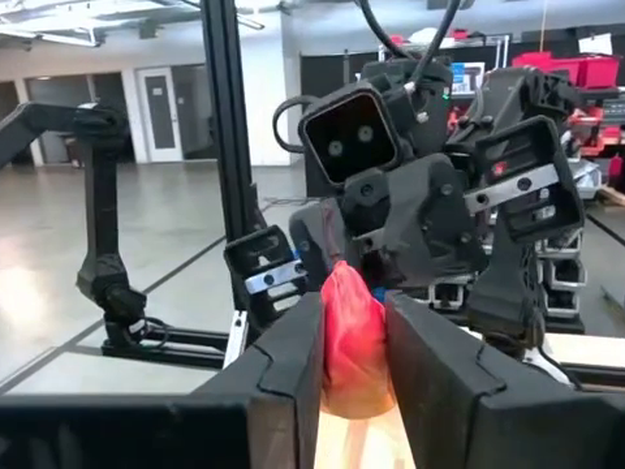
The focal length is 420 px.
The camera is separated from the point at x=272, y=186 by 515.3 cm.
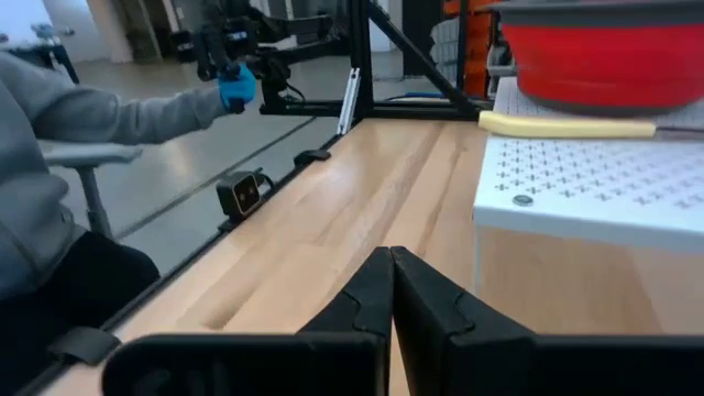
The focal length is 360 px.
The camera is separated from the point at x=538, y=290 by 30.5 cm.
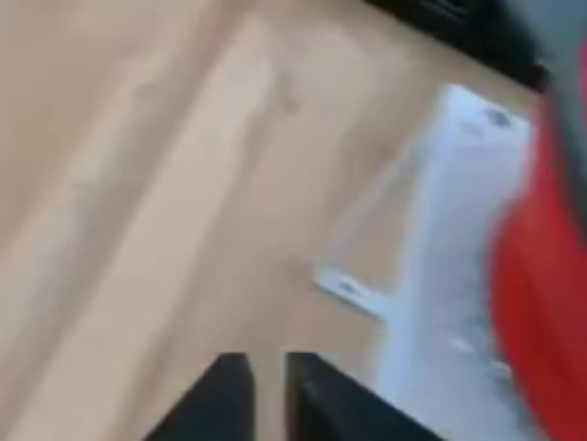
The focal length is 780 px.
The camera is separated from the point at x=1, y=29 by 42.7 cm.
